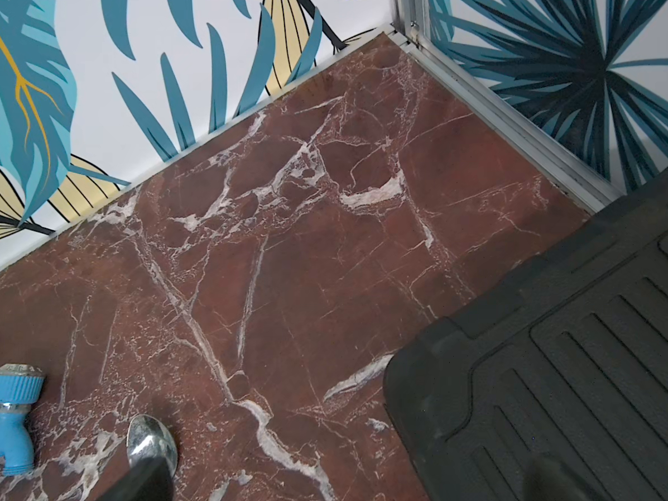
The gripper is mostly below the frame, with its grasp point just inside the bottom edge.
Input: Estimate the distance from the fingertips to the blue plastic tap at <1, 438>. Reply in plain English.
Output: Distance from the fingertips to the blue plastic tap at <1, 438>: 37.6 cm.
